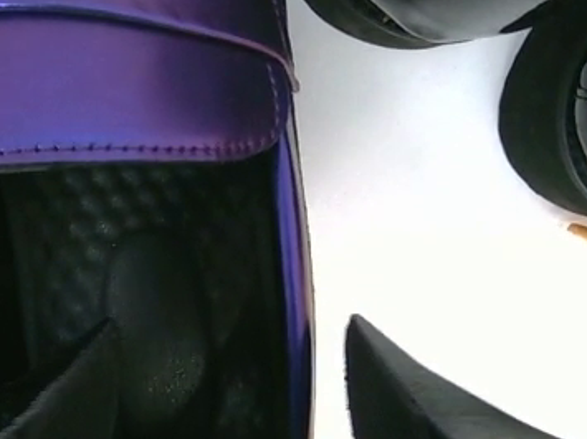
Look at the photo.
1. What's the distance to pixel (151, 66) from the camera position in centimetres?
about 11.1cm
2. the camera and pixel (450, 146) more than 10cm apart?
yes
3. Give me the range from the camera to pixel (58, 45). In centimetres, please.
about 10.4cm
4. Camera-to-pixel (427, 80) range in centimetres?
about 21.2cm
